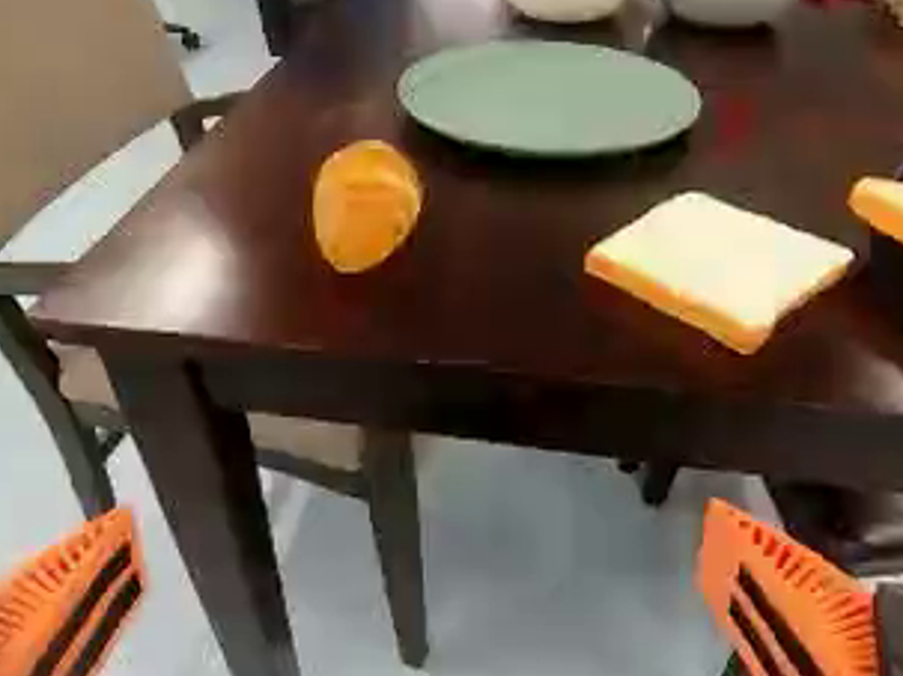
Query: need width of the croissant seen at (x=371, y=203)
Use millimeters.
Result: 70 mm.
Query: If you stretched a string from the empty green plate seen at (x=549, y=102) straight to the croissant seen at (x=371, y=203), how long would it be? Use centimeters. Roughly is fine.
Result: 27 cm.
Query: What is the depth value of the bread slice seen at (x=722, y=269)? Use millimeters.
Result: 394 mm.
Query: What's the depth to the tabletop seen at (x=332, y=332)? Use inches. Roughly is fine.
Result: 15 in.
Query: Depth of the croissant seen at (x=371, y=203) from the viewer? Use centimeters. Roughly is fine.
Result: 42 cm.
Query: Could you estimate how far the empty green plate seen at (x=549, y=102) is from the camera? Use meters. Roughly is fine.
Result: 0.61 m.
